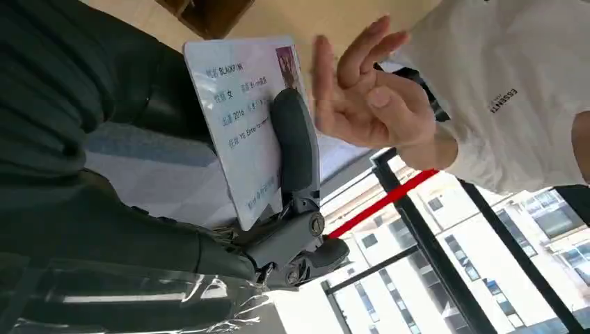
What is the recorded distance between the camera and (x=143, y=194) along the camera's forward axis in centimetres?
204.8

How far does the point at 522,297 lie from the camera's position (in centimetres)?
260.9

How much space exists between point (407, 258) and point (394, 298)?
467 millimetres

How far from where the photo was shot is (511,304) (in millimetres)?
2649

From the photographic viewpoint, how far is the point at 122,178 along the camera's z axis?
1790 millimetres

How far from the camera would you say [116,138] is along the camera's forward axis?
1499 mm

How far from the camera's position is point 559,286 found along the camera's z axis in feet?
8.131

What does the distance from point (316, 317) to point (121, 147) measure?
2.667 meters

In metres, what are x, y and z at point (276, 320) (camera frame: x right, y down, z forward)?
(-0.181, 1.454, 2.879)

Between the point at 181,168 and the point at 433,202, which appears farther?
the point at 433,202

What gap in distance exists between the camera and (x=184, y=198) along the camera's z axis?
7.783 ft

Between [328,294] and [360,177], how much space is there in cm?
147.0

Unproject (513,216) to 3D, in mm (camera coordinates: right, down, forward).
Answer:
(1996, 428, 2724)

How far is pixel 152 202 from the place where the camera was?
7.238 feet

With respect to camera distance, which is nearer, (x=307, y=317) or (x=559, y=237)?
(x=559, y=237)

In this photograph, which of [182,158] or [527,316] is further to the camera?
[527,316]

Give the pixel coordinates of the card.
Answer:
(239, 118)

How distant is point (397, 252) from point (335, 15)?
326.0 centimetres
